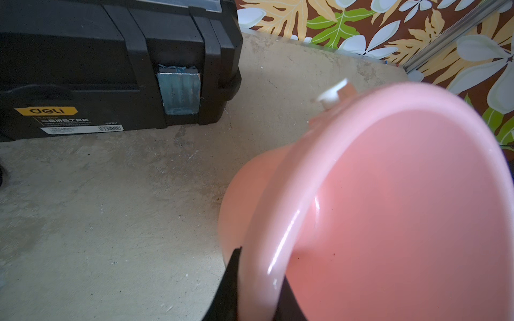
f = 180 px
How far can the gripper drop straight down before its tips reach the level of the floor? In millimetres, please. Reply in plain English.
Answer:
The drop is 212 millimeters.
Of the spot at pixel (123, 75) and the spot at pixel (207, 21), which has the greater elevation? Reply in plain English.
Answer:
The spot at pixel (207, 21) is higher.
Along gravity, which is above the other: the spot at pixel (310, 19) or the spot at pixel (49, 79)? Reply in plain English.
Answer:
It's the spot at pixel (49, 79).
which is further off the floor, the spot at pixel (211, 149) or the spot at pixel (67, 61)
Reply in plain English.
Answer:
It's the spot at pixel (67, 61).
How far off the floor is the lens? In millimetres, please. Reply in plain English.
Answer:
It's 313 millimeters up.
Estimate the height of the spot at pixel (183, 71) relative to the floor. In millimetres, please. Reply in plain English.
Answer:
It's 139 millimeters up.
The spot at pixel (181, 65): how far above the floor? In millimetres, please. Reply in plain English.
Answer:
It's 141 millimeters up.
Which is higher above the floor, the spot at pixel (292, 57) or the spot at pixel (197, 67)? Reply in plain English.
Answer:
The spot at pixel (197, 67) is higher.
